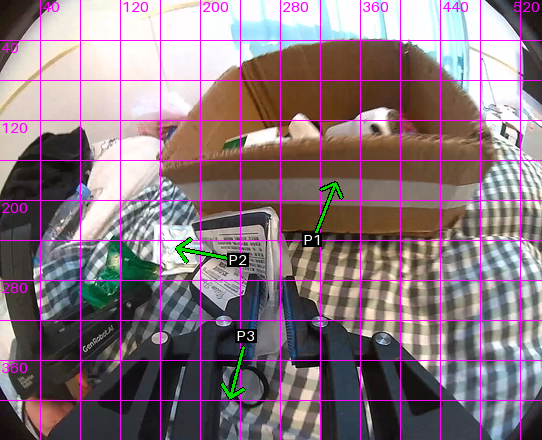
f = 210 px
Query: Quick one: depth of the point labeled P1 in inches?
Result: 5.1 in
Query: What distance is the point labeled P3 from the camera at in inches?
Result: 5.1 in
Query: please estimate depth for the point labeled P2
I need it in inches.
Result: 9.1 in
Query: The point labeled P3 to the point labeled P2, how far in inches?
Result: 6.9 in
